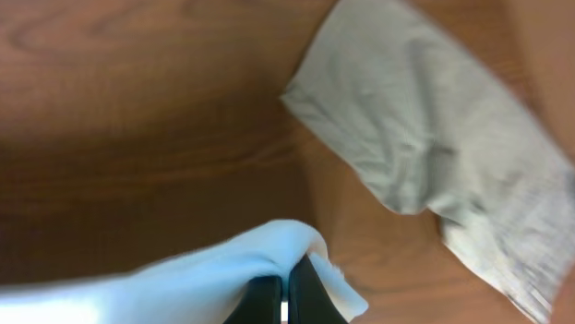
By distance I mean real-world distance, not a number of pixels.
measured distance the point at <323, 219> to the point at <211, 47>: 12.0 inches
distance from camera to the point at <517, 218>: 18.0 inches
the point at <506, 256> depth from viewpoint: 17.3 inches
the point at <211, 47> depth from viewpoint: 17.6 inches
the point at <89, 197> distance to camera: 15.8 inches
depth of the point at <161, 83>: 17.0 inches
